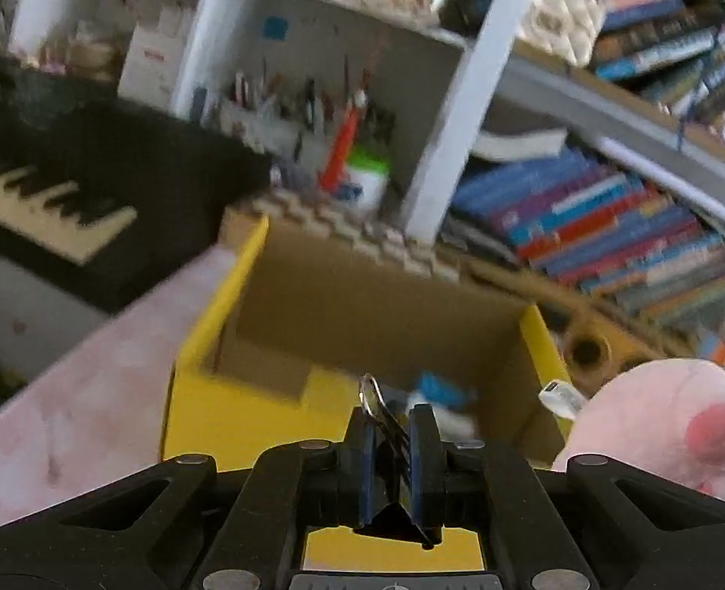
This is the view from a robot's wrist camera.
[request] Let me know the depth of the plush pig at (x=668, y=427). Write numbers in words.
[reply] seven inches
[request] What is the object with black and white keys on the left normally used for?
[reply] Playing music
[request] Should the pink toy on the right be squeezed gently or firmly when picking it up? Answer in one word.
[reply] Gently
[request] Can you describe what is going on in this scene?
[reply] A gripper is holding a small black clip with a shiny metal loop in front of an open yellow cardboard box. A pink soft toy sits to the right of the box, and a piano-style keyboard is on the left. Behind them are shelves with books and assorted clutter.
